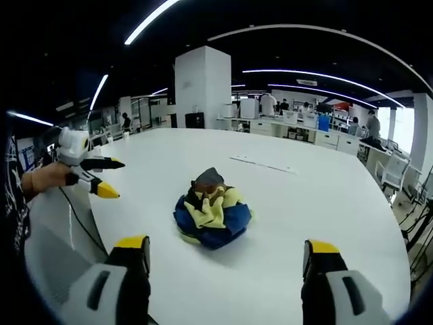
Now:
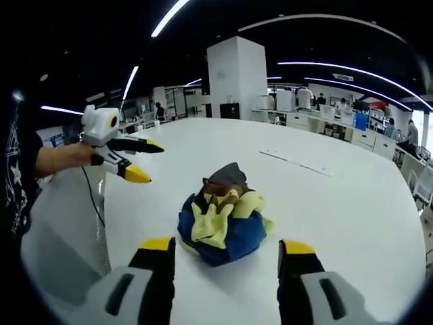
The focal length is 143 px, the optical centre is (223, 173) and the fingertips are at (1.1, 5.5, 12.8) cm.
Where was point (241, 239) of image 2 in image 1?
[235, 220]
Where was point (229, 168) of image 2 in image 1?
[209, 172]
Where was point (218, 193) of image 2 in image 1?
[207, 191]
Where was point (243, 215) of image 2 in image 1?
[231, 205]
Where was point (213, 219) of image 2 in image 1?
[210, 208]
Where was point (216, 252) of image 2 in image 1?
[217, 234]
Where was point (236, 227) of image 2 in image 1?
[229, 212]
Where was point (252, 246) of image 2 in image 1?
[241, 228]
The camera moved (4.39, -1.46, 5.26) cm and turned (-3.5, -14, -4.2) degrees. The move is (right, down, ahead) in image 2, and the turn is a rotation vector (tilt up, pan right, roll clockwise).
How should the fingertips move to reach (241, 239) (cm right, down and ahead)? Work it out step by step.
In image 1: (235, 220)
Lens distortion: small
Without the rotation = (235, 220) rotated by (3.5, 14, 4.2) degrees = (268, 215)
Parallax in x = 268 - 241 = 27 px
Pixels from centre = 268 - 223 = 45 px
Depth = (focal length · move right - pixels from centre · move ahead) / parallax = (143 · 4.39 - 45 · 5.26) / 27 = (627.77 - 236.7) / 27 = 391.07 / 27 = 14.5 cm
Right of the camera ≈ 1.9 cm
Down from the camera ≈ 7.3 cm
Offset = (right, down, depth) - fingertips = (1.9, 7.3, 14.5) - (1.1, 5.5, 12.8) = (0.8, 1.8, 1.7) cm
Between the fingers? no
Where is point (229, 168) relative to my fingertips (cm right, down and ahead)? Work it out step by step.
In image 1: (209, 172)
Lens distortion: small
Without the rotation = (209, 172) rotated by (3.5, 14, 4.2) degrees = (245, 163)
Parallax in x = 245 - 229 = 16 px
Pixels from centre = 245 - 223 = 22 px
Depth = (focal length · move right - pixels from centre · move ahead) / parallax = (143 · 4.39 - 22 · 5.26) / 16 = (627.77 - 115.72) / 16 = 512.05 / 16 = 32.0 cm
Right of the camera ≈ 1.1 cm
Down from the camera ≈ -1.0 cm
Offset = (right, down, depth) - fingertips = (1.1, -1.0, 32.0) - (1.1, 5.5, 12.8) = (0.0, -6.5, 19.2) cm
Between the fingers? no
